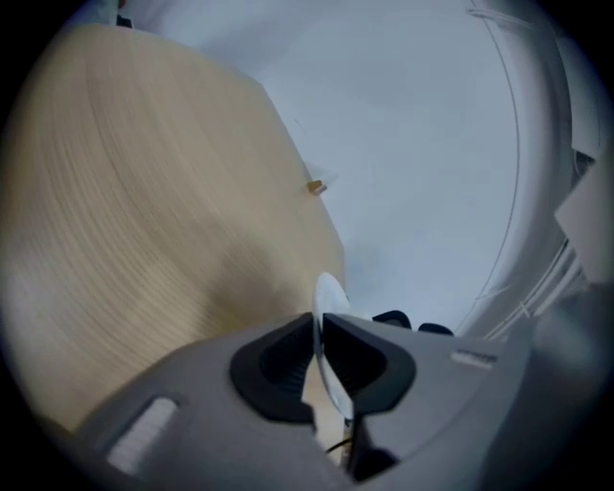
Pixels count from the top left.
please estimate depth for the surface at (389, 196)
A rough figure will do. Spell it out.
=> Sixty-eight centimetres.
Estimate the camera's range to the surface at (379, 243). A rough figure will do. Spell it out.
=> Eighty-five centimetres.
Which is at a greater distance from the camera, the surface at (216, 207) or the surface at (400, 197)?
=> The surface at (400, 197).
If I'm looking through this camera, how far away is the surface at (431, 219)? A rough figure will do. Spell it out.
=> Seventy centimetres.
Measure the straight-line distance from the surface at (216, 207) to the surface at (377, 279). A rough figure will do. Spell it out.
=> One hundred thirteen centimetres.
